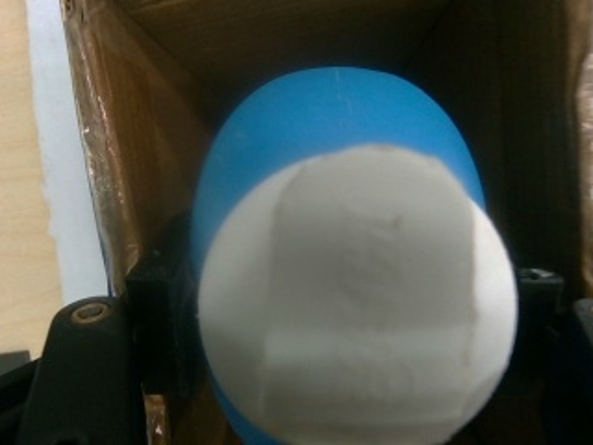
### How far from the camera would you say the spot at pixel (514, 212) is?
Approximately 3.9 inches.

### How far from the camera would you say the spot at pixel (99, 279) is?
Approximately 10.2 inches.

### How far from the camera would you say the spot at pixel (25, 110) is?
Approximately 10.5 inches.

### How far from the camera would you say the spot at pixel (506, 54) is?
Approximately 3.9 inches.

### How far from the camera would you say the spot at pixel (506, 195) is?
Approximately 4.3 inches.

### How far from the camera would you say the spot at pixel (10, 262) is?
Approximately 10.9 inches.

